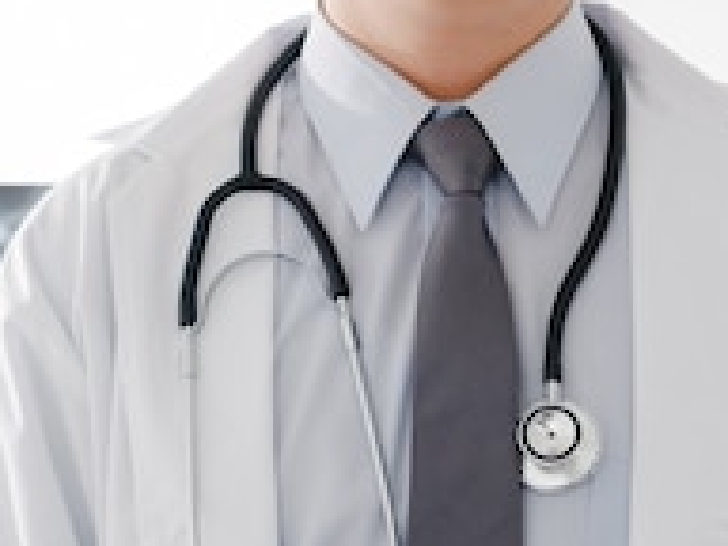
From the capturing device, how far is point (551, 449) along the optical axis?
4.51ft

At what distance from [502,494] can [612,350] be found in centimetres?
12

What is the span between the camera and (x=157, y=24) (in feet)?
9.35

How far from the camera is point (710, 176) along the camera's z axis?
147 centimetres

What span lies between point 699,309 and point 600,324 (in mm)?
57

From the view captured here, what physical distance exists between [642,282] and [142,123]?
31cm

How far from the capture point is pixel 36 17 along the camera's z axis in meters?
2.85

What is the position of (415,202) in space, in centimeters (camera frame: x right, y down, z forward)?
(3, -4, 148)

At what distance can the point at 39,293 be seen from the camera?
146 cm

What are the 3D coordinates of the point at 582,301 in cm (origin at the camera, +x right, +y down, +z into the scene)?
(12, 2, 146)

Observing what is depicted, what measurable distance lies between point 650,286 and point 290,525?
23 cm

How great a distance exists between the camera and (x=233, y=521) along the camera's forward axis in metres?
1.40

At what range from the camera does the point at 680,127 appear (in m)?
1.50

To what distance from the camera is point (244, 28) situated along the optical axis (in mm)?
2857

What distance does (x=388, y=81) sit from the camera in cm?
147

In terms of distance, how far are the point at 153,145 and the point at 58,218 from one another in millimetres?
67

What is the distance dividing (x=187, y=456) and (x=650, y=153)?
306 millimetres

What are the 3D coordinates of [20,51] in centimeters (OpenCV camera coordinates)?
(-36, -23, 284)
